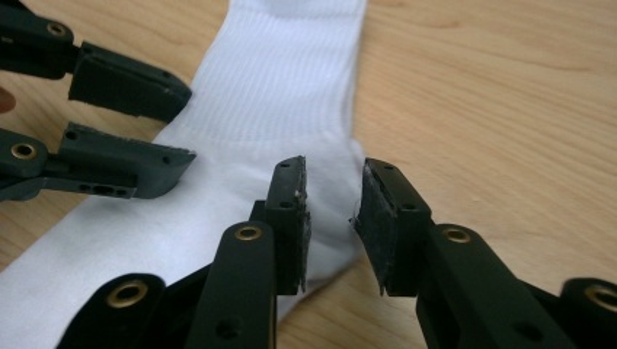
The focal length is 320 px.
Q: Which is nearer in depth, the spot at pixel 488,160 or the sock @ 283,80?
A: the spot at pixel 488,160
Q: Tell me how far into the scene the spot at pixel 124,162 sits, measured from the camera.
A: 10.8 cm
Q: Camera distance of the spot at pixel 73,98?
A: 12.2 cm
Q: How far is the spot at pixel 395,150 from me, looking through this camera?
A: 13.3 cm
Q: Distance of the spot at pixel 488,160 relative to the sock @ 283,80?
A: 9.7 cm
